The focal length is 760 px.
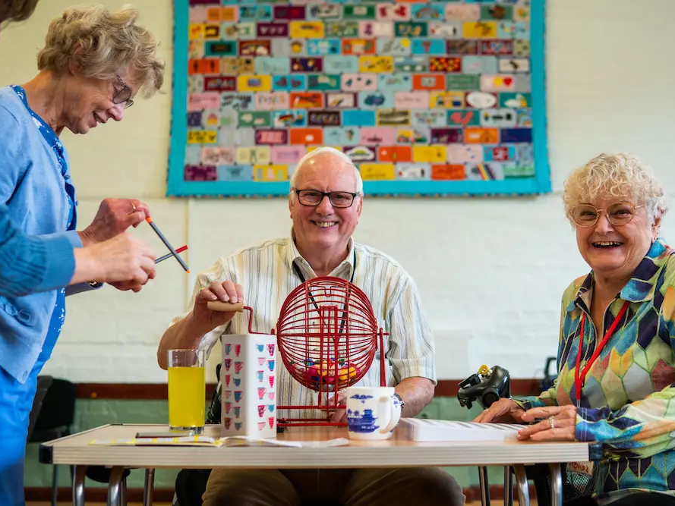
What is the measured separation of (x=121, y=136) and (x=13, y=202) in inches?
112

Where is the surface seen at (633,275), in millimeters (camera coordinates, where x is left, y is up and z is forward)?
(-766, -57, 1947)

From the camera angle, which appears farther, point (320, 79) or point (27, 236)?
point (320, 79)

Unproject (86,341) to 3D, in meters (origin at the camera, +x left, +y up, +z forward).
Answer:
(1.41, -0.49, 4.28)

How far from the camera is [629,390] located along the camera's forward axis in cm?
180

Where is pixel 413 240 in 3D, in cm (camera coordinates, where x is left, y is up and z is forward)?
(-43, 7, 430)

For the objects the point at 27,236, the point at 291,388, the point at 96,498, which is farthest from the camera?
the point at 96,498

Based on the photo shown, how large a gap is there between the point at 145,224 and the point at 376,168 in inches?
53.0

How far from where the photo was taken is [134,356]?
14.0 ft

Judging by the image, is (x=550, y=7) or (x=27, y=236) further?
(x=550, y=7)

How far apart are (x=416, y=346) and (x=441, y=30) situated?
2614 millimetres

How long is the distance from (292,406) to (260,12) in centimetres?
300

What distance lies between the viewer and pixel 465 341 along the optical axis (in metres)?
4.16

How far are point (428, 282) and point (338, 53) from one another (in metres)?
1.40

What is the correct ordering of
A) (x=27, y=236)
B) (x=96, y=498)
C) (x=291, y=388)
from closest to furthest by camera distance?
1. (x=27, y=236)
2. (x=291, y=388)
3. (x=96, y=498)

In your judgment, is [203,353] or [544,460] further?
[203,353]

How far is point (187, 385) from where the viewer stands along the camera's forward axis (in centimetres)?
157

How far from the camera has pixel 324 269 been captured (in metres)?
2.37

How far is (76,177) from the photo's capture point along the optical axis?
4.34 metres

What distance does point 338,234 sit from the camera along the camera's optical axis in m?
2.32

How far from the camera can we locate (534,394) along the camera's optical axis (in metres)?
4.11

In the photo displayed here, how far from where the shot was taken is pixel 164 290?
14.1ft

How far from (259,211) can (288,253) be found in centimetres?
198
